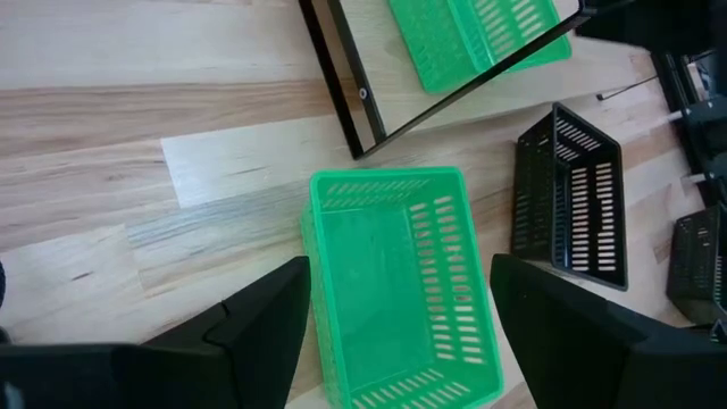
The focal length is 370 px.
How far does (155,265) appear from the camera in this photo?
205 millimetres

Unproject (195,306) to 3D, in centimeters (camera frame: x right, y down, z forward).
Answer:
(-9.9, 5.7, 21.2)

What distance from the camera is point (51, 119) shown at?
0.633 ft

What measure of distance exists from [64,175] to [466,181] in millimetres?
292

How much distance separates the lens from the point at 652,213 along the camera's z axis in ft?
1.69

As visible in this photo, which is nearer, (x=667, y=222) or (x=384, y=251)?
(x=384, y=251)

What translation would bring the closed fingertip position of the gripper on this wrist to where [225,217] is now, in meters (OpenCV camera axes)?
(-0.098, -0.013, 0.119)

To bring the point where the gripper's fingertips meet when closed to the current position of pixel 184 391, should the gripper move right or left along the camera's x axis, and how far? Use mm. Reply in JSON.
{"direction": "left", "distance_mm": 33}

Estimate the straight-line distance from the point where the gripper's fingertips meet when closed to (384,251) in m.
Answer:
0.17

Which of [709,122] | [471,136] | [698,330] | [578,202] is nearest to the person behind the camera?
[471,136]

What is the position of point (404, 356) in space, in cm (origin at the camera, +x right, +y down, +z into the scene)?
(2.8, 11.0, 27.4)

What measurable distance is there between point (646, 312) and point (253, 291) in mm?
545

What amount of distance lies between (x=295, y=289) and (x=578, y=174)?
1.293 ft

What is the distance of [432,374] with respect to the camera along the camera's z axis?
0.27m

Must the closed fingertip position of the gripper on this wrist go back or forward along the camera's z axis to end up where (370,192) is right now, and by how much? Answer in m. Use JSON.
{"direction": "forward", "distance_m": 0.142}

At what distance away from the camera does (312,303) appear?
9.53 inches

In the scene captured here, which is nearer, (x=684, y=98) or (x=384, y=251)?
(x=384, y=251)

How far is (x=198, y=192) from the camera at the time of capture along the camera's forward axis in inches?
8.79

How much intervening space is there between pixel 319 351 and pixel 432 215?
0.13m

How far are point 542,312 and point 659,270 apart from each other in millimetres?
550

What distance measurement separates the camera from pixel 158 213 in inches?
8.29

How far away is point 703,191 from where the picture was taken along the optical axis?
0.61 metres

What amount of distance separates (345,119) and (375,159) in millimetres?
39

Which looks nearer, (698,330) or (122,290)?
(122,290)

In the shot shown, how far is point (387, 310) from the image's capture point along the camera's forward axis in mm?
273

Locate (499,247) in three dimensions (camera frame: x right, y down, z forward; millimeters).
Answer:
(124, 36, 346)

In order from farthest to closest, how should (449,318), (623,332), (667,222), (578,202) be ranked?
(667,222)
(578,202)
(449,318)
(623,332)
